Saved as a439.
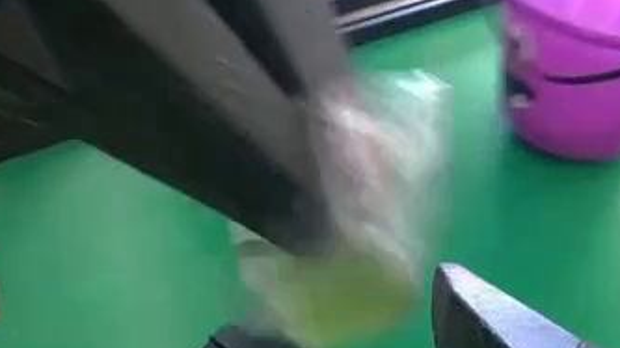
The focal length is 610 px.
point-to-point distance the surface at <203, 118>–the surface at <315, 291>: 27 mm
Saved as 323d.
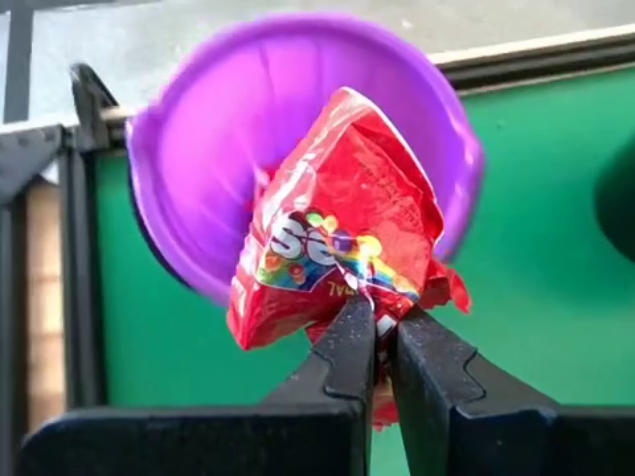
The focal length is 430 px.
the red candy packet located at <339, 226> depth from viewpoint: 103 mm
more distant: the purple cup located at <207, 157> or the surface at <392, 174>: the purple cup located at <207, 157>
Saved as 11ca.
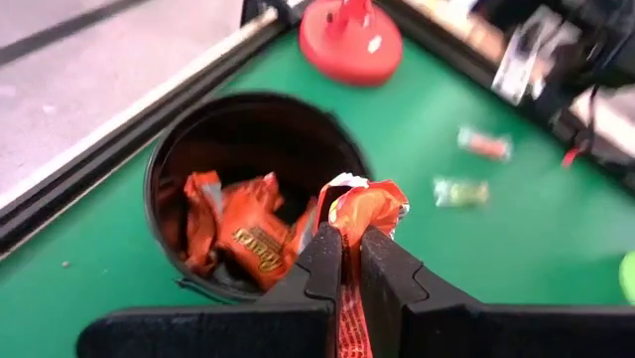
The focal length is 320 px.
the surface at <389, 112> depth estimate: 422 mm
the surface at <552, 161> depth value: 471 mm
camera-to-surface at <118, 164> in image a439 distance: 476 mm
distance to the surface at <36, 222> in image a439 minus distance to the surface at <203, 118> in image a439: 370 mm
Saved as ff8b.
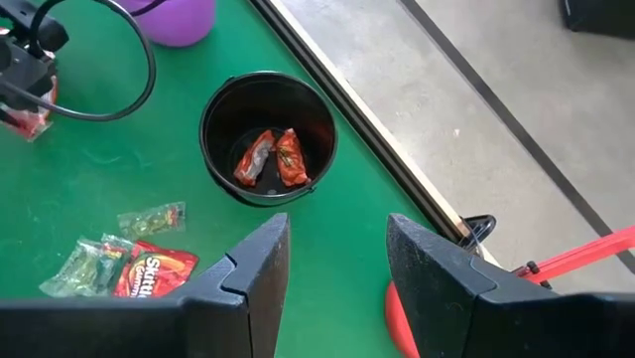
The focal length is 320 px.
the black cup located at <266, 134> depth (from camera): 443 mm
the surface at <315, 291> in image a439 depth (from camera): 79 mm
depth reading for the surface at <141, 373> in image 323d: 316 mm
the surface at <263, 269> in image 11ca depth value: 251 mm
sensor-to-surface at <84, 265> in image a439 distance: 413 mm
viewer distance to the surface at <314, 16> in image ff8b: 1535 mm
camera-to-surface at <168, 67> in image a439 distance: 70 mm
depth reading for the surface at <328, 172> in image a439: 70 mm
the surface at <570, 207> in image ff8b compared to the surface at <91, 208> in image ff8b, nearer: the surface at <91, 208> in image ff8b
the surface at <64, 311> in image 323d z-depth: 311 mm
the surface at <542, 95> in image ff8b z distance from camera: 1655 mm
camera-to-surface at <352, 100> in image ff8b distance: 491 mm
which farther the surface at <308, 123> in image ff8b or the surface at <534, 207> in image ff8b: the surface at <534, 207> in image ff8b
